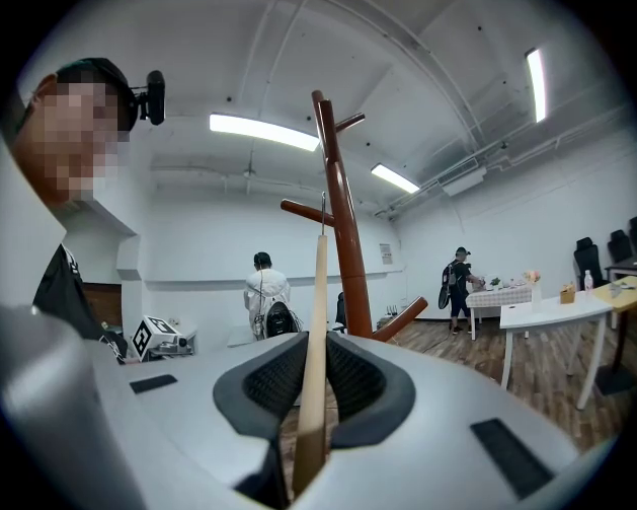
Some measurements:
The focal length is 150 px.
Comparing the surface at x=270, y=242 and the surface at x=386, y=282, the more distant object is the surface at x=386, y=282.
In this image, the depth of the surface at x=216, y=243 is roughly 6.9 ft.
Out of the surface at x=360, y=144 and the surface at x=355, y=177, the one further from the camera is the surface at x=355, y=177.
